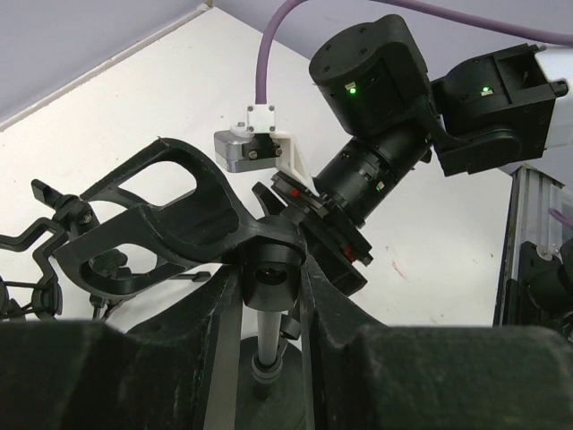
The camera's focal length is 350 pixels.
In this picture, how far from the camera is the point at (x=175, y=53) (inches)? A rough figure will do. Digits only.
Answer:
24
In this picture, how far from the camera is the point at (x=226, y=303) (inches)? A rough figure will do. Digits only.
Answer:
4
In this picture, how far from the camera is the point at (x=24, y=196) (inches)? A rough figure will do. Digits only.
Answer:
16
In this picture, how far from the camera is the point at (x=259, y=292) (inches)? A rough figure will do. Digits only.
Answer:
5
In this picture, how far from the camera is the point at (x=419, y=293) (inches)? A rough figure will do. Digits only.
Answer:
19
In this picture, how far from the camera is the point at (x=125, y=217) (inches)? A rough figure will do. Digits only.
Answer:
3
